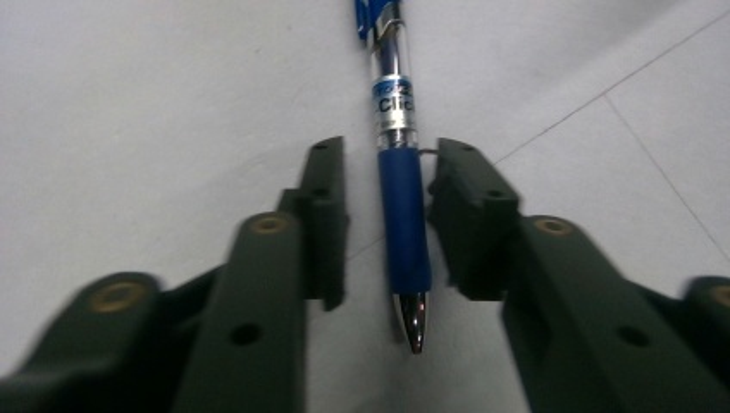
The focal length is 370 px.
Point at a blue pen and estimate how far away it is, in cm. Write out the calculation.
Pixel: (381, 26)
Endpoints: (381, 177), (419, 173)
Size in the image = √((419 − 381)² + (177 − 173)²) = 38 px
Real size ≈ 1.0 cm
Distance from the camera = focal length × real size / size in the image = 370 × 1.0 / 38 = 9.7 cm
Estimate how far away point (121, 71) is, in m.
0.11
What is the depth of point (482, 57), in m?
0.12
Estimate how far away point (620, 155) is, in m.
0.11
